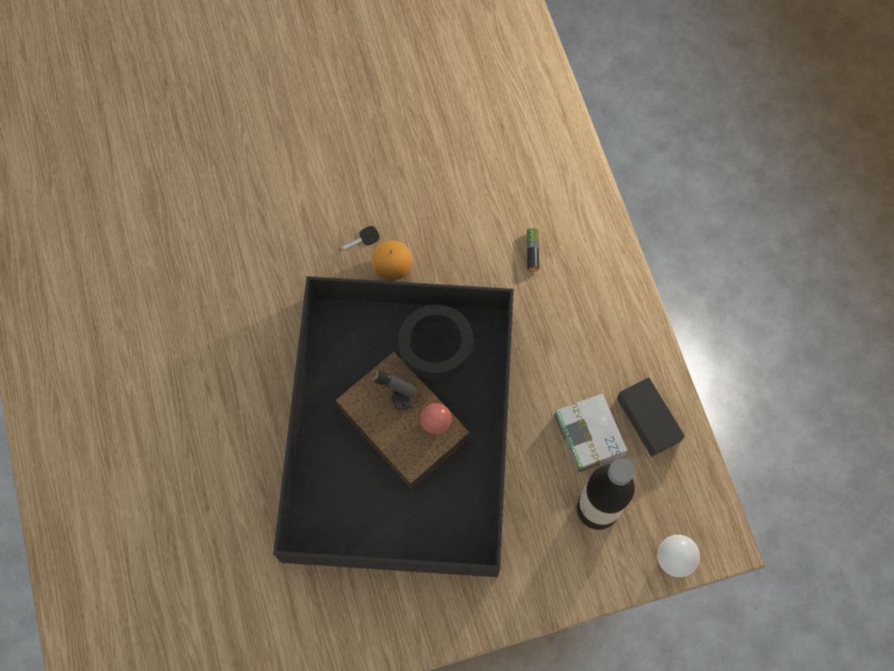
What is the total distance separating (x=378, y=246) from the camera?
1649 millimetres

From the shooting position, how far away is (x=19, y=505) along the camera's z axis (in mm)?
1558

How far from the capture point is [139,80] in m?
1.802

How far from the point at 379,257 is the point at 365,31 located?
0.438 meters

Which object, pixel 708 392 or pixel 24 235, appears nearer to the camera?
pixel 24 235

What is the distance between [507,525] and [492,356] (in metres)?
0.252

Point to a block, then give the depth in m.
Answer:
(650,417), 1.570 m

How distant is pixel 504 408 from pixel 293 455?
304mm

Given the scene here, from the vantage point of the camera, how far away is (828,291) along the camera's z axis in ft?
8.434

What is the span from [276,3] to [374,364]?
2.182 ft

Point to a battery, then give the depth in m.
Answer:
[394, 383], 1.537 m

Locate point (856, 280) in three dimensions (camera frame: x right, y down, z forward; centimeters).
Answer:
(95.5, -12.8, 258.0)

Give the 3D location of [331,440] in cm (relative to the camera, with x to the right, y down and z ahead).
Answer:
(-16.6, 15.0, 158.9)

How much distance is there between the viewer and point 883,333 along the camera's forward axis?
253.5 cm

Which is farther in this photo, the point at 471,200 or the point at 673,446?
the point at 471,200

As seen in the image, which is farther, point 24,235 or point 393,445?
point 24,235

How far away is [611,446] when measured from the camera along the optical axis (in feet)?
5.114

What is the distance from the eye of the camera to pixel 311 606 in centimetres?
151.0

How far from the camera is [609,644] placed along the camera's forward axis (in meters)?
2.295
